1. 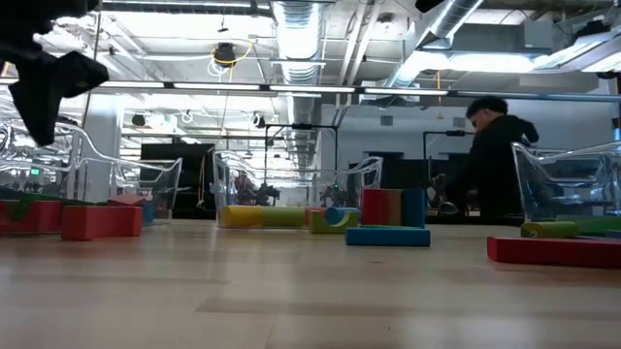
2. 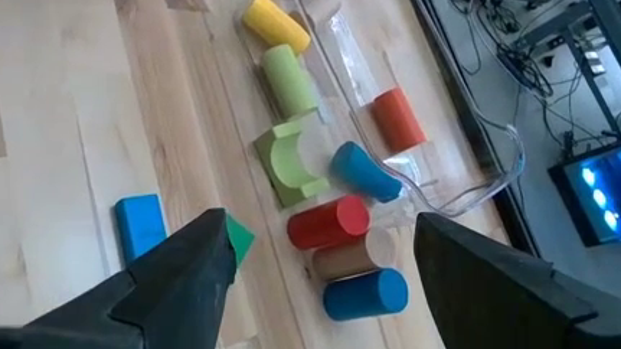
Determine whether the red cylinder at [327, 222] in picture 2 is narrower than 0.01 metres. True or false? false
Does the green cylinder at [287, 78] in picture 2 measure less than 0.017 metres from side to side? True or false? false
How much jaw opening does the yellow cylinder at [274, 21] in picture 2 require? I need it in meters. approximately 0.031 metres
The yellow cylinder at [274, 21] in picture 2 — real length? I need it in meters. approximately 0.061 metres
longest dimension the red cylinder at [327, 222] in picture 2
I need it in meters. approximately 0.066 metres
